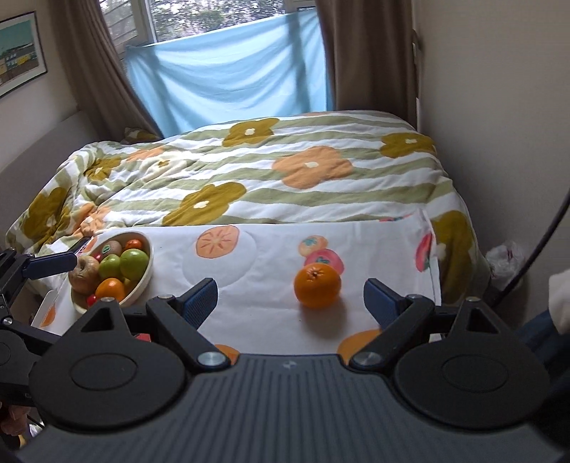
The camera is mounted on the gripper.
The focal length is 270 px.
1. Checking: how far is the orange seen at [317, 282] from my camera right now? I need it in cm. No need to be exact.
31 cm
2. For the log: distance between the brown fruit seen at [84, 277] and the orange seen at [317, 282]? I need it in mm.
393 mm
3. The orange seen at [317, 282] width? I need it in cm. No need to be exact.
6 cm
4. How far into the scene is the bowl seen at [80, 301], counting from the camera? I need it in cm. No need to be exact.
35 cm
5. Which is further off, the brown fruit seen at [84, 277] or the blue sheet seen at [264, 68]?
The blue sheet
